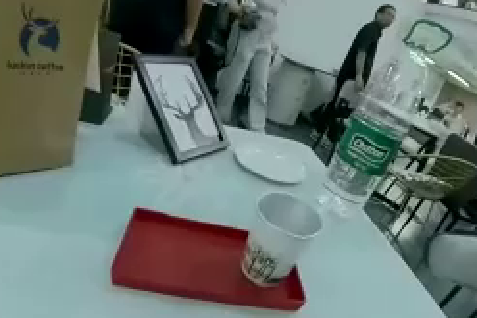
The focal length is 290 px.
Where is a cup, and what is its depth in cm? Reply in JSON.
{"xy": [281, 238], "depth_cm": 26.2}
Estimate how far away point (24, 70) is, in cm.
25.3
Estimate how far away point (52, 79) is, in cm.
28.5
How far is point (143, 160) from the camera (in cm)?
44.3
